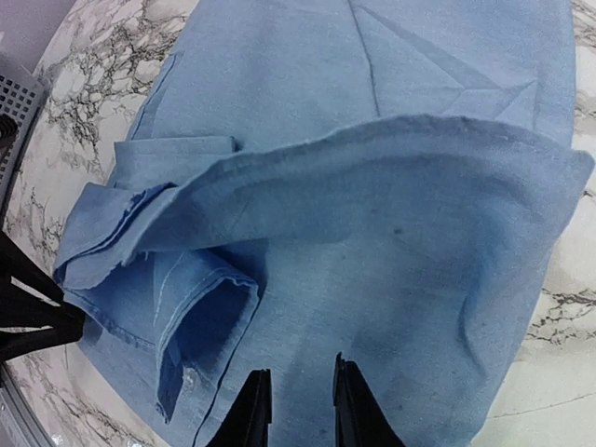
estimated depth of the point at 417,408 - 11 centimetres
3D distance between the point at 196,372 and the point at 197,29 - 19 centimetres
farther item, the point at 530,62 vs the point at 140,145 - the point at 140,145
